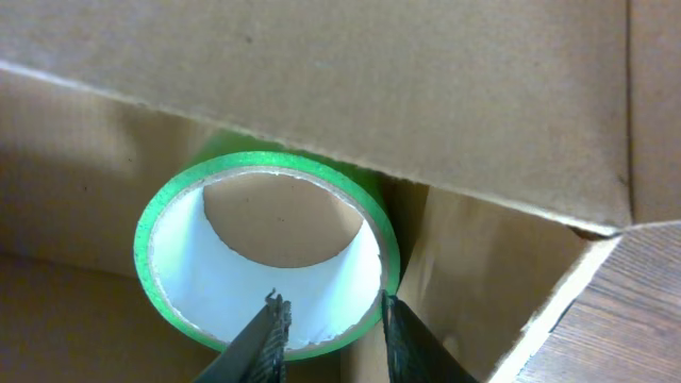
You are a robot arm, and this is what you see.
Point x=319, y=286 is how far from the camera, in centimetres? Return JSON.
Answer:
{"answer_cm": 14.8}
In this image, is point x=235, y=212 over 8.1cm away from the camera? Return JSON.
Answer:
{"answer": true}
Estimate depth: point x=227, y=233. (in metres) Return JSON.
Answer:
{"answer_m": 0.151}
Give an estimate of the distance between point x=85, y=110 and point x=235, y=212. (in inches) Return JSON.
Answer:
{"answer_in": 2.8}
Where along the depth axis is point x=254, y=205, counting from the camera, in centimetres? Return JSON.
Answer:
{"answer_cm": 14.7}
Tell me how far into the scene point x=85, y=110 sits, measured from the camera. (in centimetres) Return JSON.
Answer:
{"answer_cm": 13.6}
